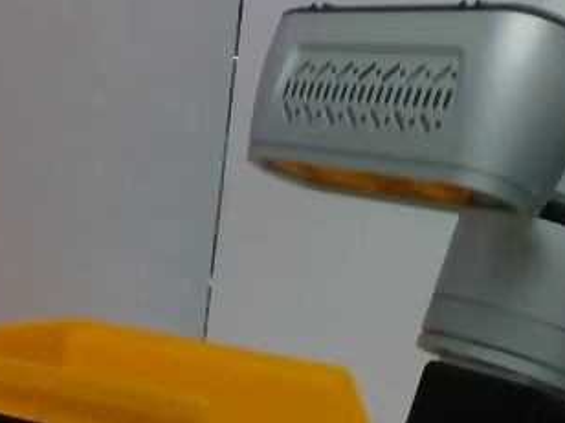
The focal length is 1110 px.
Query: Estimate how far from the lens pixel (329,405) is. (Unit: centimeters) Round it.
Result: 58cm
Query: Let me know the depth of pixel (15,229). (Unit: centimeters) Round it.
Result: 71cm
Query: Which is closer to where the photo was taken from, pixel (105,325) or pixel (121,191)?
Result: pixel (105,325)
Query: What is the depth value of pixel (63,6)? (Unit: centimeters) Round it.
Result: 73cm
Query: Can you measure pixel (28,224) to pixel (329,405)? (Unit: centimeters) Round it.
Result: 25cm
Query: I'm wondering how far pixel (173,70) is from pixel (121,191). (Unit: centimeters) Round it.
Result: 11cm
